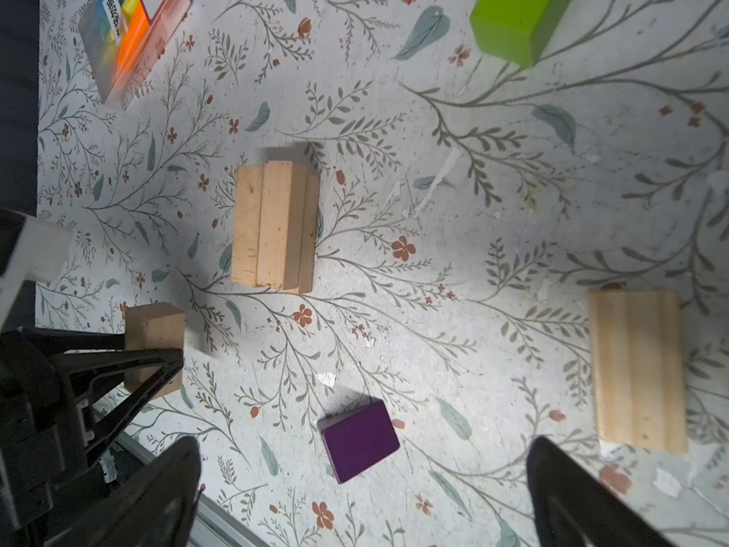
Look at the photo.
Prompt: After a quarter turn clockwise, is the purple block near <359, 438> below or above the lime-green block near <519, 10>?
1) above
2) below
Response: 1

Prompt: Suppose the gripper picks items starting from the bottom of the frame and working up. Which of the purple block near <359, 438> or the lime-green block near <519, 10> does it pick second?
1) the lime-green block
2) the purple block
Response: 1

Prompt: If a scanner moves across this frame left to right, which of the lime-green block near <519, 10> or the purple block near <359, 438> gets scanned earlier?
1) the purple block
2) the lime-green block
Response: 1

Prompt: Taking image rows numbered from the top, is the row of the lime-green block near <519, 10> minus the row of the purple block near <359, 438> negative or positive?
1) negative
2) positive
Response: 1

